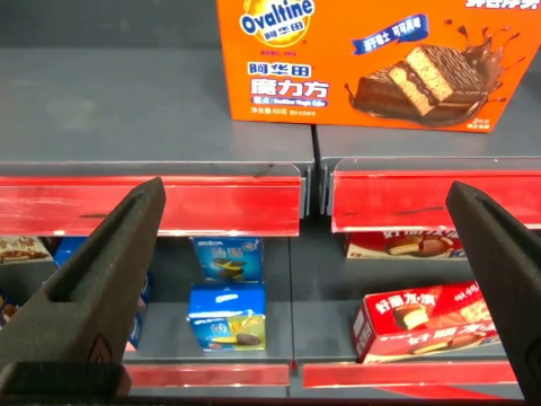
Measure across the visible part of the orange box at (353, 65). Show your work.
Physical span ≈ 16.9 cm
Edges: (225, 65), (526, 65)
Span in the image = 526 - 225 = 301 px
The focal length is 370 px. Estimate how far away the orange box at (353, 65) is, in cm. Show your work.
Distance from the camera = focal length · physical span / span in the image = 370 · 16.9 / 301 = 20.8 cm
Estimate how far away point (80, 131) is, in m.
0.248
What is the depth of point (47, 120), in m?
0.255
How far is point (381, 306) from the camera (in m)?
0.478
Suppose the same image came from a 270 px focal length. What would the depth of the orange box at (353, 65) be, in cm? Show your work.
Distance from the camera = focal length · physical span / span in the image = 270 · 16.9 / 301 = 15.2 cm
